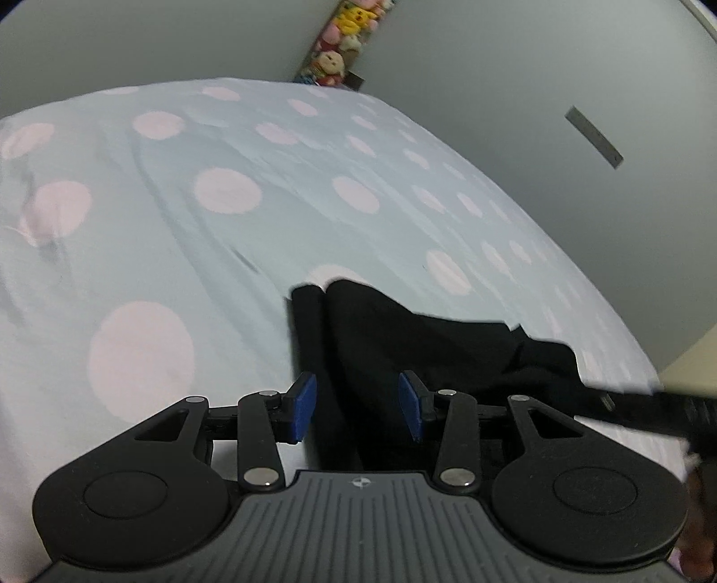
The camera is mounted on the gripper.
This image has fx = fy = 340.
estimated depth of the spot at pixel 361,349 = 0.208 meters.
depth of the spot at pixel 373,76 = 1.483 meters.
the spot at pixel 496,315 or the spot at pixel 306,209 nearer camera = The spot at pixel 306,209.
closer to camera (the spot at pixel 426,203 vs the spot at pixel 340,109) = The spot at pixel 426,203.
